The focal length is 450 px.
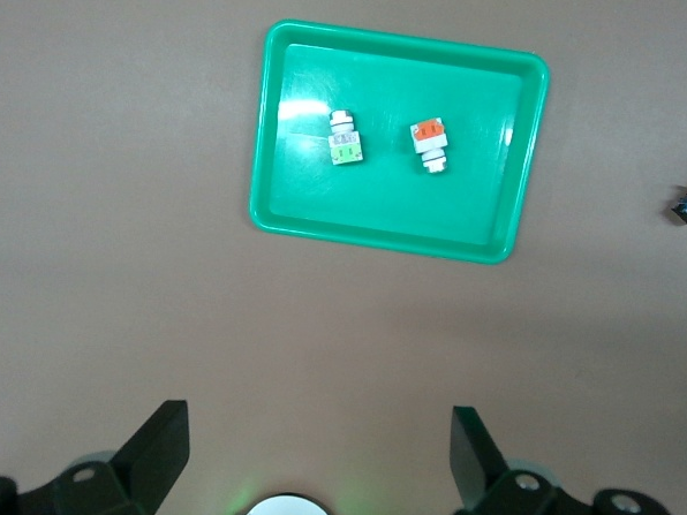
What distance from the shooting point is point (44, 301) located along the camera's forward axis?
632mm

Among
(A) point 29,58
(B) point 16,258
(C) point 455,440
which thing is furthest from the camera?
(B) point 16,258

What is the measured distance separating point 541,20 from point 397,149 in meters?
0.225

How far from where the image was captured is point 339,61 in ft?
1.800

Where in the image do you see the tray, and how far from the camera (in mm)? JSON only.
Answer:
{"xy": [482, 212], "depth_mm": 576}

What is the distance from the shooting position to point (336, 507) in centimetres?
67.8

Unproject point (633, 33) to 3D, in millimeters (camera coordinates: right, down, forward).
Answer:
(345, -266, 526)

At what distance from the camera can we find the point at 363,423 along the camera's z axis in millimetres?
646

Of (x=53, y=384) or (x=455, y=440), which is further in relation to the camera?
(x=53, y=384)

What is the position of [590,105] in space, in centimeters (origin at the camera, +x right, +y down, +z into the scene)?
(30.4, -18.7, 54.5)

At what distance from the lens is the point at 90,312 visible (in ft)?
2.075

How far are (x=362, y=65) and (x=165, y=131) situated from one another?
10.42 inches

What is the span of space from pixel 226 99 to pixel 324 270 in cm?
25.1

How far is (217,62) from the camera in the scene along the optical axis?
0.557m

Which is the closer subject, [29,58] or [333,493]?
[29,58]

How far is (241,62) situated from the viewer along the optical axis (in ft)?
1.822

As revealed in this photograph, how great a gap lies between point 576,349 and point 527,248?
16.3cm

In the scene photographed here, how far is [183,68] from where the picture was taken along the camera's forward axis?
56.0cm
